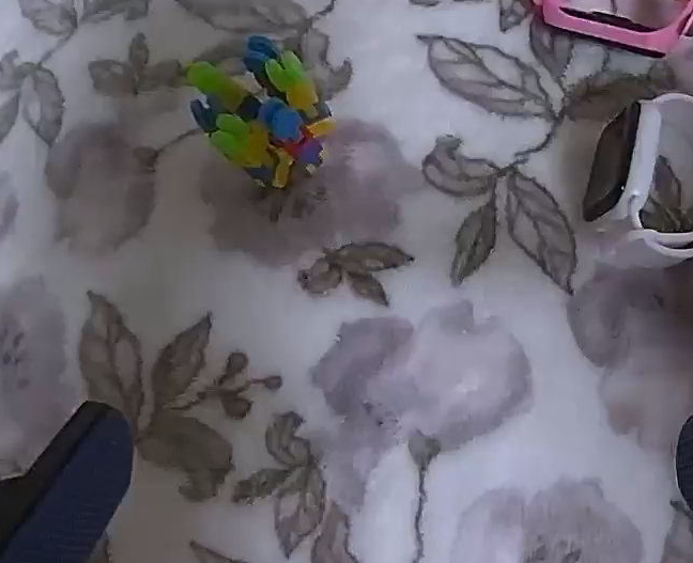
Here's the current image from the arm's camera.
The spot at (x=215, y=204) lies at roughly 23 centimeters from the camera.
The spot at (x=9, y=337) sits 23 centimeters from the camera.
The distance separating the spot at (x=240, y=183) and the spot at (x=581, y=253) is roughly 12 centimeters.
The camera sees the spot at (x=581, y=253) at a depth of 20 centimeters.
Along the camera's viewing axis, the spot at (x=106, y=342) is 22 centimeters out.
